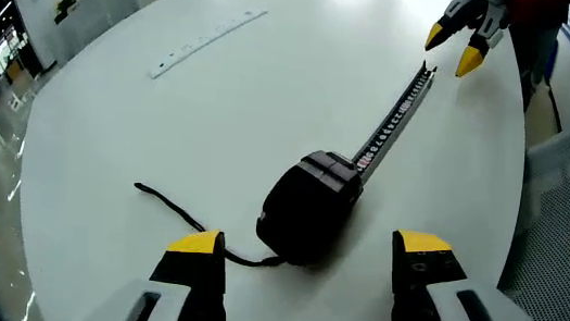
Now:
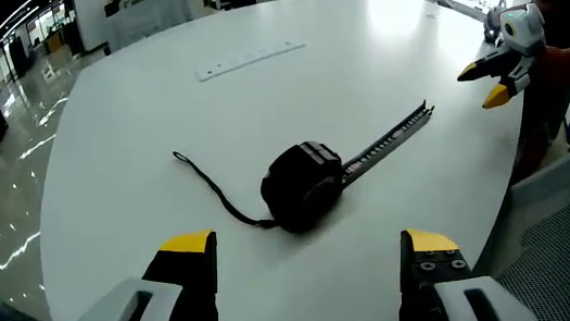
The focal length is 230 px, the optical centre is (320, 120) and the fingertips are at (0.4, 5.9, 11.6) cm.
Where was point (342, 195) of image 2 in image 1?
[358, 202]
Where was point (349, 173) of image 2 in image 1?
[361, 171]
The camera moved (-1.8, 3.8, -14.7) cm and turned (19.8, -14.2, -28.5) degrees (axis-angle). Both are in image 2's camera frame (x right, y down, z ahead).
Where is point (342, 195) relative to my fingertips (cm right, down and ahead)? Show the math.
Match in image 1: (358, 202)
Lens distortion: small
Corrected for the turn = (358, 202) rotated by (-19.8, 14.2, 28.5) degrees = (353, 343)
Shift in y = 343 − 195 = 148 px
Pixels from centre = 343 − 120 = 223 px
Depth = (focal length × move down − pixels from centre × move ahead) ÷ shift = (230 × 3.8 − 223 × (-14.7)) ÷ 148 = (874 − (-3278.1)) ÷ 148 = 4152.1 ÷ 148 = 28.1 cm
Right of the camera ≈ 2.8 cm
Down from the camera ≈ 9.4 cm
From the fingertips = (right, down, depth) − fingertips = (2.8, 9.4, 28.1) − (0.4, 5.9, 11.6) = (2.4, 3.5, 16.5) cm
Between the fingers? no
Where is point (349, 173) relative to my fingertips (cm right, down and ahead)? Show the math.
Match in image 1: (361, 171)
Lens distortion: small
Corrected for the turn = (361, 171) rotated by (-19.8, 14.2, 28.5) degrees = (374, 304)
Shift in y = 304 − 173 = 131 px
Pixels from centre = 304 − 120 = 184 px
Depth = (focal length × move down − pixels from centre × move ahead) ÷ shift = (230 × 3.8 − 184 × (-14.7)) ÷ 131 = (874 − (-2704.8)) ÷ 131 = 3578.8 ÷ 131 = 27.3 cm
Right of the camera = (x − centre x) × depth ÷ focal length = (349 − 320) × 27.3 ÷ 230 = 3.4 cm
Down from the camera = (y − centre y) × depth ÷ focal length = (173 − 120) × 27.3 ÷ 230 = 6.3 cm
From the fingertips = (right, down, depth) − fingertips = (3.4, 6.3, 27.3) − (0.4, 5.9, 11.6) = (3.0, 0.4, 15.7) cm
Between the fingers? no
